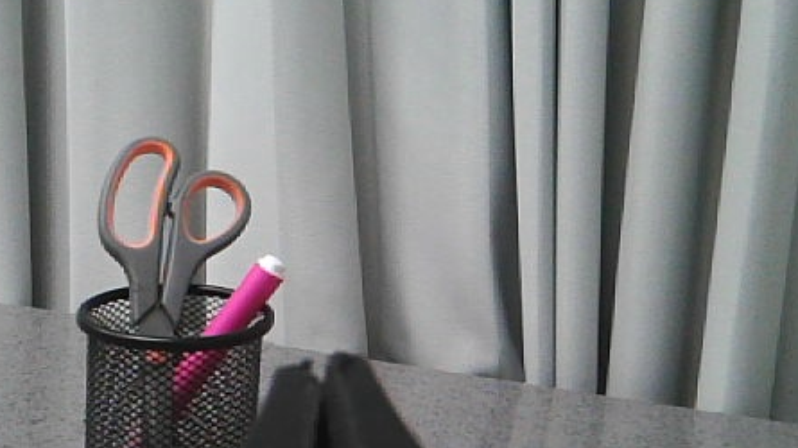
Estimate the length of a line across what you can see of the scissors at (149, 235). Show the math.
Actual size: about 5.9 cm
Opposite edges: (99, 209), (202, 263)
Size in the image = sqrt((202 - 99)^2 + (263 - 209)^2) = 116 px
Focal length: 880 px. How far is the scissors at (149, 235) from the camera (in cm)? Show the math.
Distance = focal length * actual size / size in the image = 880 * 5.9 / 116 = 44.8 cm
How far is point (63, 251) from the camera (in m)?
0.734
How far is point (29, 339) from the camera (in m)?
0.641
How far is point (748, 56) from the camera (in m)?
0.561
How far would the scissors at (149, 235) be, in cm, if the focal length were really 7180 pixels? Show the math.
Distance = focal length * actual size / size in the image = 7180 * 5.9 / 116 = 365.2 cm
